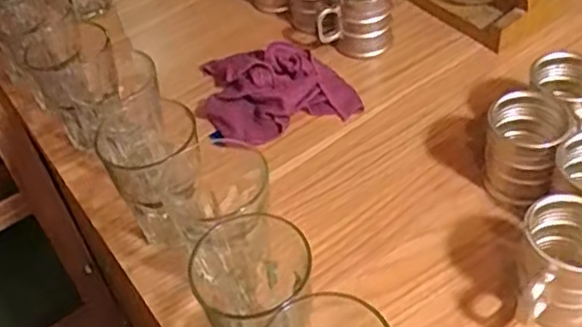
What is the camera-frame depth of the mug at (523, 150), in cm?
65.1
